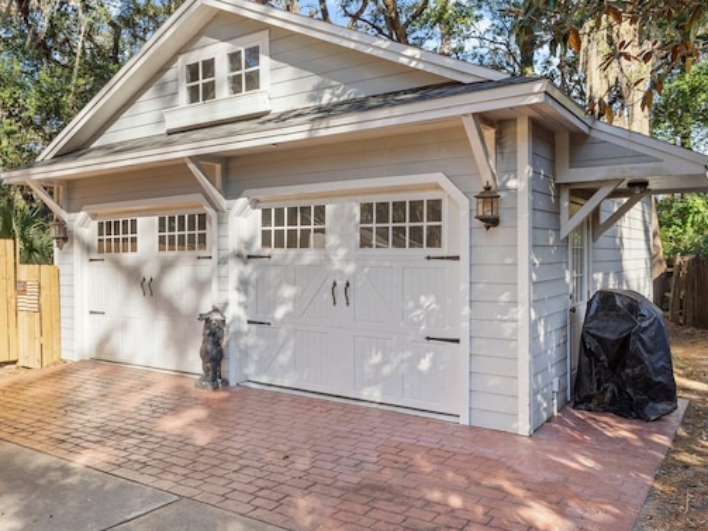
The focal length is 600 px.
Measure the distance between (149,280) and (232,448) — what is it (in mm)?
3393

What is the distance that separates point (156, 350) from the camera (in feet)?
23.3

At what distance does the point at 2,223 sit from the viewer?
866 cm

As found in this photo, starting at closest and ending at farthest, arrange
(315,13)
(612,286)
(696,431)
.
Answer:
(696,431), (612,286), (315,13)

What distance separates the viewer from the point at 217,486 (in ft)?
12.0

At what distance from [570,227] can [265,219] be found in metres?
2.98

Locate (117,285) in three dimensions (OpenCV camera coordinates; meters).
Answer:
(-3.01, 0.25, 7.47)

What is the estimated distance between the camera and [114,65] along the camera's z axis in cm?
1151

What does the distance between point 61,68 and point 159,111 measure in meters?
5.61

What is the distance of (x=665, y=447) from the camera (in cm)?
458

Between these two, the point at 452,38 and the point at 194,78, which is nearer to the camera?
the point at 194,78

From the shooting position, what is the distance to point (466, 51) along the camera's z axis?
1520 centimetres

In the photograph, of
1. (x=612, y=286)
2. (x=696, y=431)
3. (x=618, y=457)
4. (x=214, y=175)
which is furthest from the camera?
(x=612, y=286)

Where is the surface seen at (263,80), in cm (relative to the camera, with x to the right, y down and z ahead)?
(-95, -193, 622)

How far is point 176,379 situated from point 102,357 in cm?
159

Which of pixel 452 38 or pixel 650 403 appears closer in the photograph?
pixel 650 403

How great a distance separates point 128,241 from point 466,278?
4.52 metres

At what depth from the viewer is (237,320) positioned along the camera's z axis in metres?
6.37

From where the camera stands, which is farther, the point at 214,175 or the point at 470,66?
the point at 214,175

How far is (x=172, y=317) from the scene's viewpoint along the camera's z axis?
6.96 metres

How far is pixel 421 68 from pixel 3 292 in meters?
5.98

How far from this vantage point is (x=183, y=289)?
6.86 meters

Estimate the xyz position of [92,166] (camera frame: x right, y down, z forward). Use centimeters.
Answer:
(-298, -112, 666)
